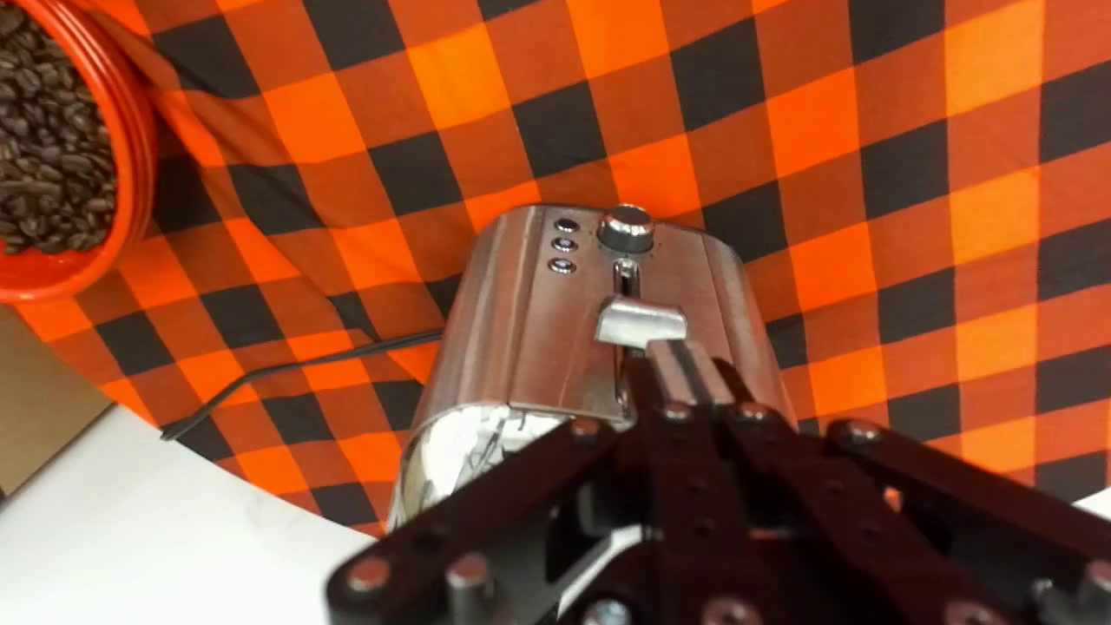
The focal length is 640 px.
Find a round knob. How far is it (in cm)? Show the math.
Pixel: (627, 228)
Opposite edges: (602, 222), (652, 234)
Span in the image = √((652 - 602)² + (234 - 222)²) = 51 px
True span ≈ 2.4 cm
Distance from the camera = focal length · true span / span in the image = 640 · 2.4 / 51 = 30.1 cm
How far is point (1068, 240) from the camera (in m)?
0.329
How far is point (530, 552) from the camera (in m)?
0.105
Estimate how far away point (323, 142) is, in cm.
33.4
